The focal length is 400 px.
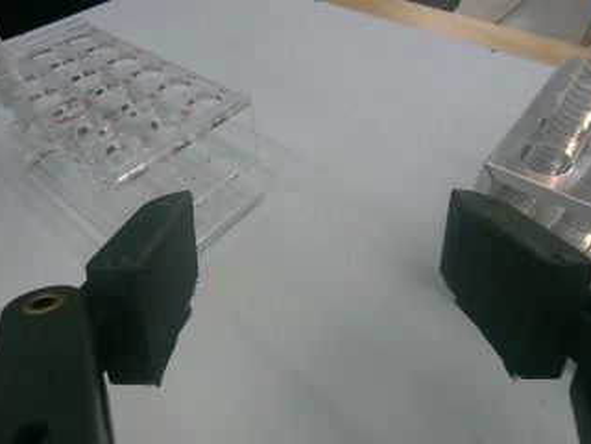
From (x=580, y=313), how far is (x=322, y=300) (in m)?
0.140

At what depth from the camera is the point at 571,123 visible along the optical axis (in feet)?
0.530

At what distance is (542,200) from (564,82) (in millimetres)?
78

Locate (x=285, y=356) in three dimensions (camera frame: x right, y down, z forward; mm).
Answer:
(-5, 62, 185)

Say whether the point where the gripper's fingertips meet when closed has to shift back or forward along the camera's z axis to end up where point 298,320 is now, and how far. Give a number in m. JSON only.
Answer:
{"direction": "forward", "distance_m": 0.083}

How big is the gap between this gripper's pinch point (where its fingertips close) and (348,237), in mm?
118

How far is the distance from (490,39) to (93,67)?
37.9 cm

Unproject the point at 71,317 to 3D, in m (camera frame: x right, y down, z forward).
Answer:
(-0.036, 0.015, 0.063)

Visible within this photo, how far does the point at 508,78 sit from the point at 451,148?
110 mm

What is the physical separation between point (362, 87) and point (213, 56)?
0.474 ft

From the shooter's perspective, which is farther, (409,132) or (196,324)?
(409,132)

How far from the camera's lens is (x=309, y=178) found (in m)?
0.261

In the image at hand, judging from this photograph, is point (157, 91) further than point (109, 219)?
No

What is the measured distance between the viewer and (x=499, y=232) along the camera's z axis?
0.080 meters

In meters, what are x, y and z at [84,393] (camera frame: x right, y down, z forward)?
(-0.027, 0.022, 0.050)

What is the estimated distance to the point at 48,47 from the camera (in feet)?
0.807

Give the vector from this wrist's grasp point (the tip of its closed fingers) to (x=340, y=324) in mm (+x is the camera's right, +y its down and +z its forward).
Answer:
(14, 43, 81)

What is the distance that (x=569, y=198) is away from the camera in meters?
0.145

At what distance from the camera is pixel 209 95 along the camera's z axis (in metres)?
0.202

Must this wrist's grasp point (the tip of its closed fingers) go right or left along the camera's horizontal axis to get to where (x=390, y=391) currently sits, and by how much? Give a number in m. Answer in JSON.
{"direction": "right", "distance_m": 0.033}

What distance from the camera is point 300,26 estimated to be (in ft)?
1.330

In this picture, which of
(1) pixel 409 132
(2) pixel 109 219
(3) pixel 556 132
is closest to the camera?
(3) pixel 556 132

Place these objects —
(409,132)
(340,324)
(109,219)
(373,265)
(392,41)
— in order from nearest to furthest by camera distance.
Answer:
1. (340,324)
2. (373,265)
3. (109,219)
4. (409,132)
5. (392,41)

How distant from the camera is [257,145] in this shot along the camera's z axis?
28.5 cm

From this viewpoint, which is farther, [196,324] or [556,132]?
[196,324]

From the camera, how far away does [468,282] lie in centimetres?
9.1

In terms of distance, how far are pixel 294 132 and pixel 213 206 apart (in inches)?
3.50
